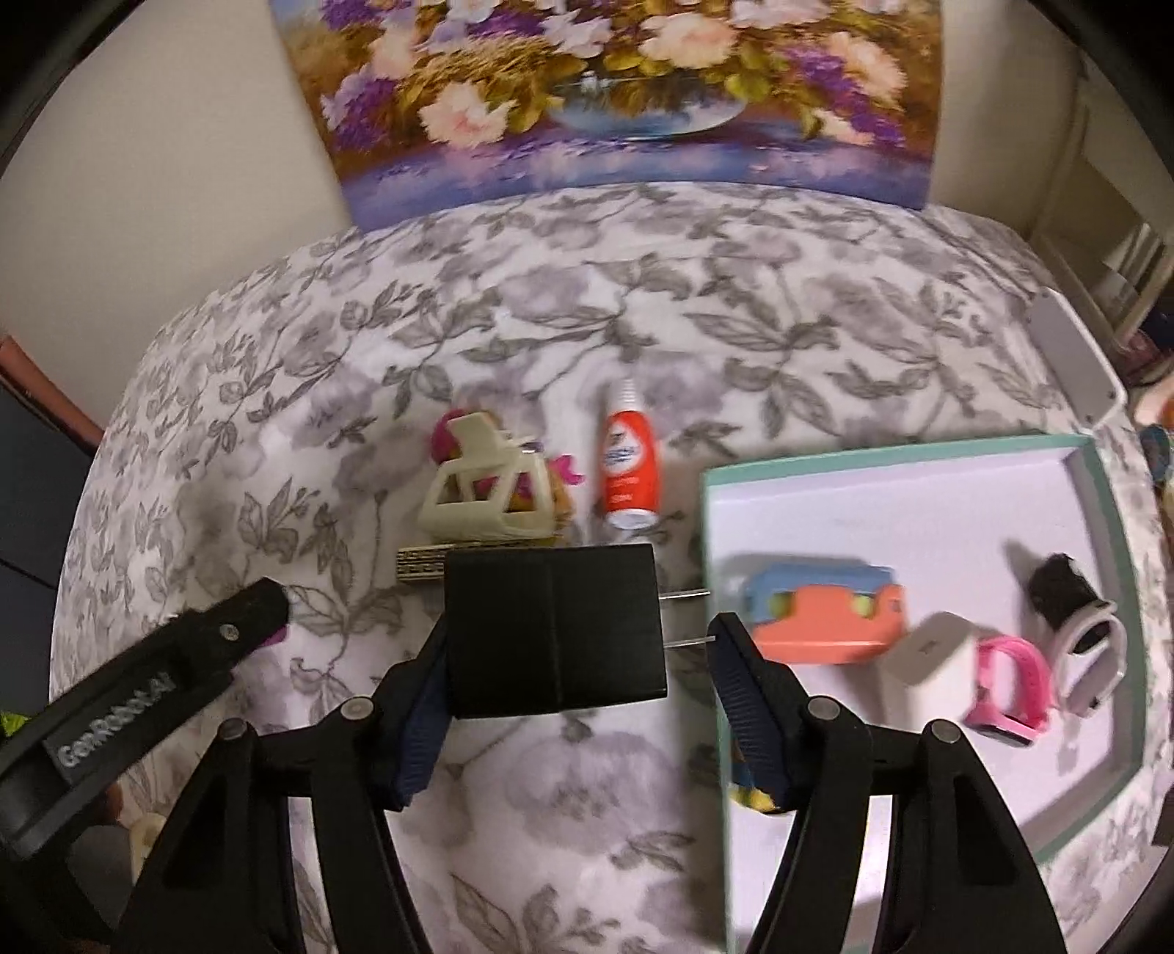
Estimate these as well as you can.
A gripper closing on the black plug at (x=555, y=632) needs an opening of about 0.05 m.
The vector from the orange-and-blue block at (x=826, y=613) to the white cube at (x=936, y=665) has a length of 0.05 m.
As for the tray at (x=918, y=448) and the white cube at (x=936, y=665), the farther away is the tray.
